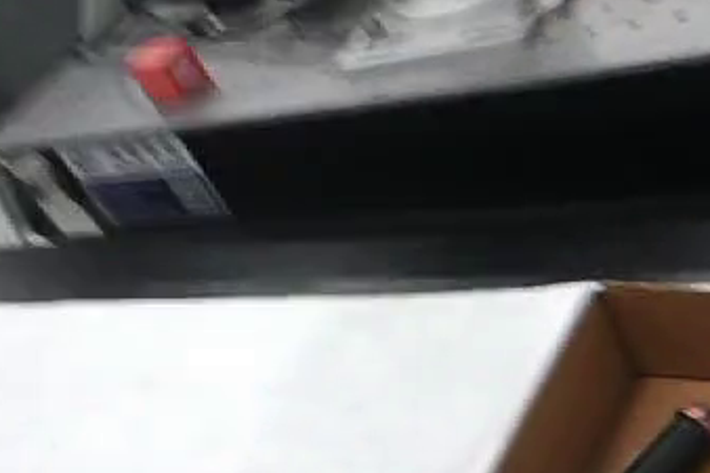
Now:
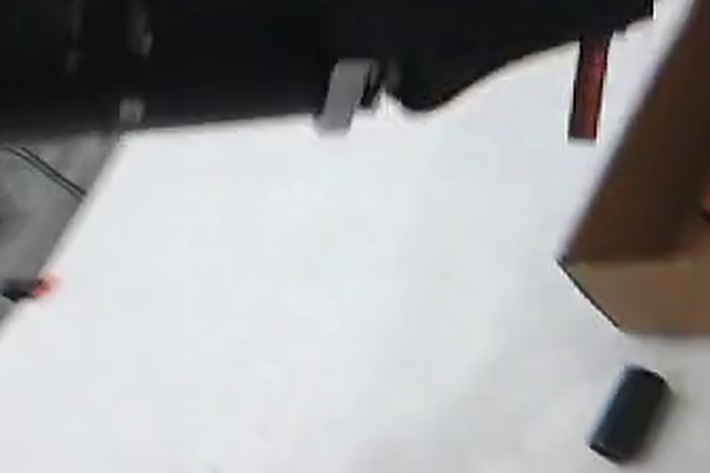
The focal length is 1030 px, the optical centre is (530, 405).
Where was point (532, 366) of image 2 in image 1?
out of view
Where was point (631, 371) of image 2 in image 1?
out of view
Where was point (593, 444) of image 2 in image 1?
out of view
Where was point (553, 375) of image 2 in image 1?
out of view
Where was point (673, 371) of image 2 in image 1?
out of view
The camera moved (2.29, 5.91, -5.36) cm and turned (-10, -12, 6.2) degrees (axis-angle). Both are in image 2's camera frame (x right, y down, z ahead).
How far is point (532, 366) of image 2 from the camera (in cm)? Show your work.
Match in image 1: out of view, so can't triangulate
Depth ≈ 42.0 cm
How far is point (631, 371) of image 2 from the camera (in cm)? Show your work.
Match in image 1: out of view, so can't triangulate
Depth ≈ 36.9 cm
